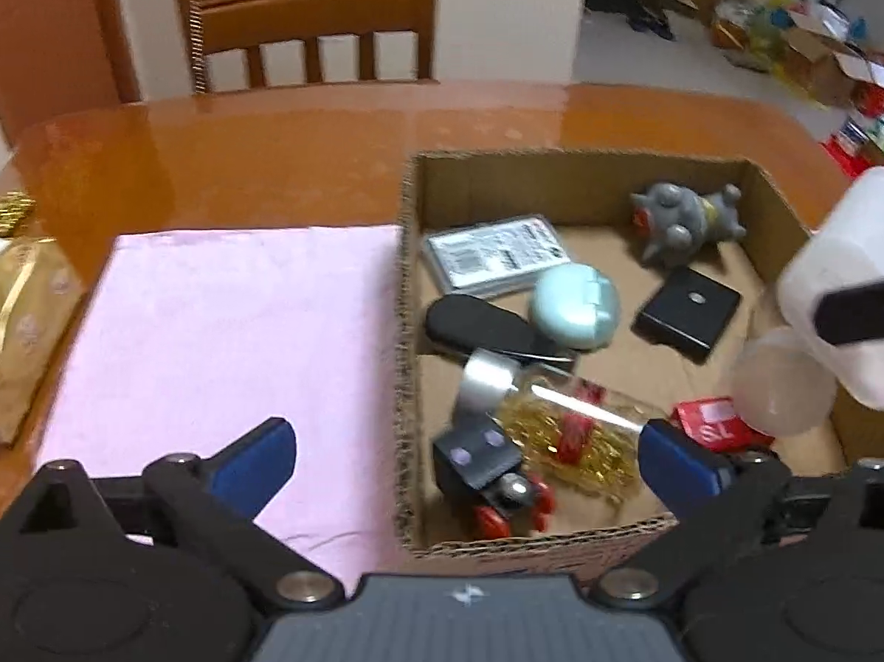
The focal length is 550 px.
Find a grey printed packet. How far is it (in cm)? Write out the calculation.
Position in the image: (493, 256)
Edge pixels: (431, 271), (562, 246)
Span in the image = √((562 - 431)² + (271 - 246)²) = 133 px
Physical span ≈ 8.7 cm
Depth = focal length · physical span / span in the image = 550 · 8.7 / 133 = 36.0 cm
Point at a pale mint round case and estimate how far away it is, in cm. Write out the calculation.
Position in the image: (574, 308)
Edge pixels: (532, 292), (619, 321)
Span in the image = √((619 - 532)² + (321 - 292)²) = 92 px
Physical span ≈ 5.2 cm
Depth = focal length · physical span / span in the image = 550 · 5.2 / 92 = 31.1 cm
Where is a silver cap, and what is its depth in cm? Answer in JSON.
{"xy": [485, 386], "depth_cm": 23.7}
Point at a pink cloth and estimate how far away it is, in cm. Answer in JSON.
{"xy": [216, 330], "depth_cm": 31.9}
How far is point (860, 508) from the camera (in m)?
0.07
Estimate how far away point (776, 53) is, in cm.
275.4
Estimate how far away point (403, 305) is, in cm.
25.0
